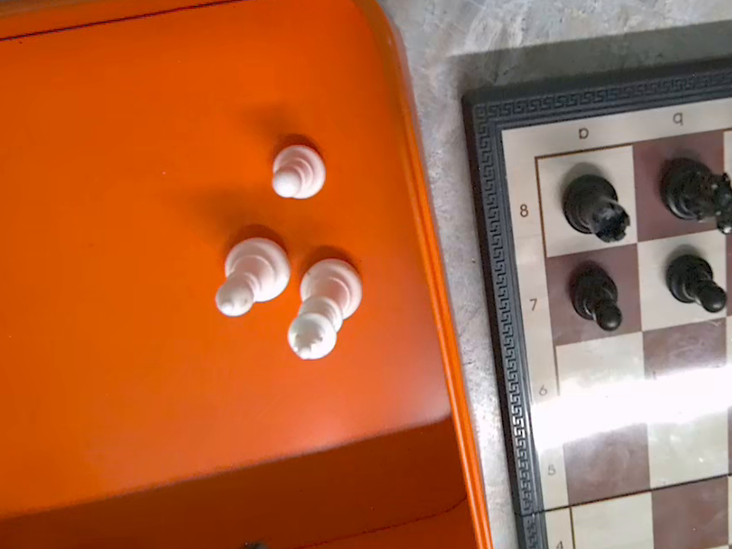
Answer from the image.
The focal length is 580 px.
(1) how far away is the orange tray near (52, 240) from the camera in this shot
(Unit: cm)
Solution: 21
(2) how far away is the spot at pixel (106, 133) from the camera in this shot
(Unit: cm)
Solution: 20
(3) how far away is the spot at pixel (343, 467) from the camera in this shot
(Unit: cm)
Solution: 23
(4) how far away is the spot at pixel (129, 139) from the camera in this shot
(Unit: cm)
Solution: 20
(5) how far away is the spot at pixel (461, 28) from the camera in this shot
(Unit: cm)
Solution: 18
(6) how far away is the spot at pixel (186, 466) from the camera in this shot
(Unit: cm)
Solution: 24
